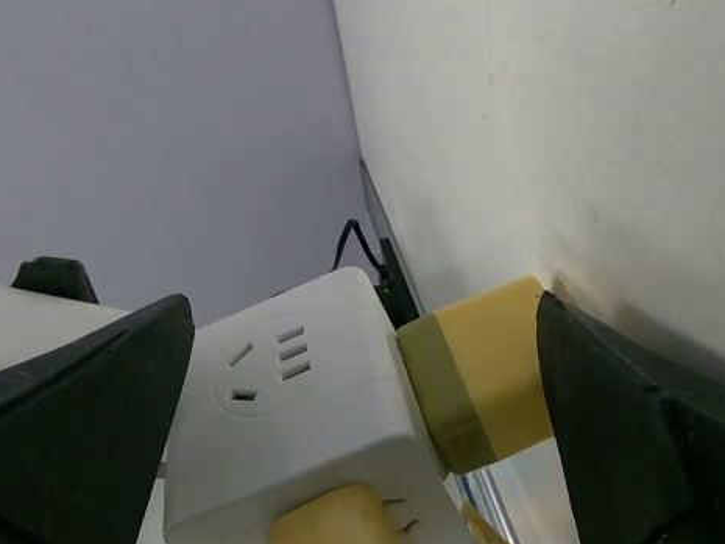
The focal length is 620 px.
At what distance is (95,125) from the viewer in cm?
76.9

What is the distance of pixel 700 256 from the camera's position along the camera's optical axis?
10.1 cm

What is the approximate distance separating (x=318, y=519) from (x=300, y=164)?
730mm

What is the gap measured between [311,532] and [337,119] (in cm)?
72.5

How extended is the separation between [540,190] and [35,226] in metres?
0.812

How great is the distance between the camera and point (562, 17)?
0.132 m

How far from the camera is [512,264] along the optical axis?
0.727 feet

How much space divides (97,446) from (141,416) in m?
0.017

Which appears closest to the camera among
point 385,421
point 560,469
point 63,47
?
point 385,421

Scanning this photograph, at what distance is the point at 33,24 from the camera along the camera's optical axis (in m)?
0.703

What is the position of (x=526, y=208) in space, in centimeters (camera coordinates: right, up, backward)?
(5.1, 2.0, -18.9)

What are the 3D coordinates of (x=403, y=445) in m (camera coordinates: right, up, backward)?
(0.009, -0.037, -0.135)

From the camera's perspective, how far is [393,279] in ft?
2.056

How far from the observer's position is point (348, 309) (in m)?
0.170

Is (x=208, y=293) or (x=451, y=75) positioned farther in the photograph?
(x=208, y=293)

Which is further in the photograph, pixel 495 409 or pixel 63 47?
pixel 63 47

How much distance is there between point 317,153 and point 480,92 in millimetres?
633

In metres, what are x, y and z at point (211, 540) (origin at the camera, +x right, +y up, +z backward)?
(-0.033, -0.059, -0.140)

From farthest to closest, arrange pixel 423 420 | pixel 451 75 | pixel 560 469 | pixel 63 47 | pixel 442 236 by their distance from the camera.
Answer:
1. pixel 63 47
2. pixel 442 236
3. pixel 451 75
4. pixel 560 469
5. pixel 423 420

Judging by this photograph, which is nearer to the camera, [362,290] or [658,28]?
[658,28]

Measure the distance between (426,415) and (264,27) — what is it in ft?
2.253

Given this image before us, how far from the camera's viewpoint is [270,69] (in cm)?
76.5

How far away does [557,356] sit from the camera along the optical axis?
13.0cm
